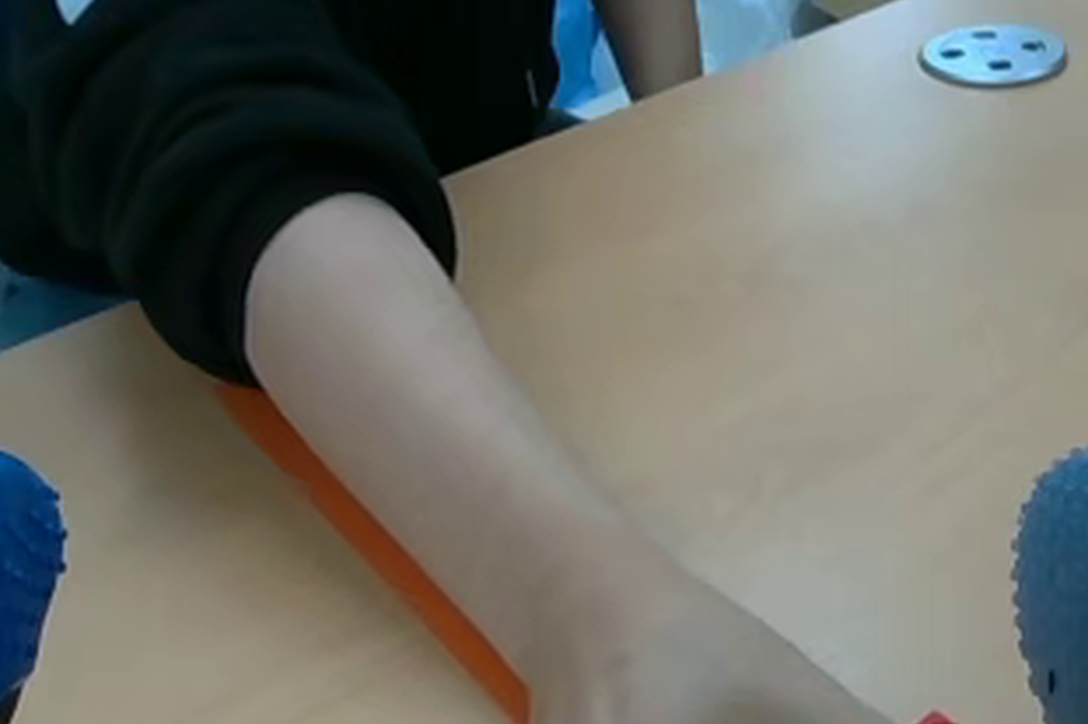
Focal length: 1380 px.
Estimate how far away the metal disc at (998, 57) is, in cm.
70.9
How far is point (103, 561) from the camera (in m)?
0.50
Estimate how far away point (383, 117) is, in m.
0.50
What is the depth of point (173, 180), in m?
0.48
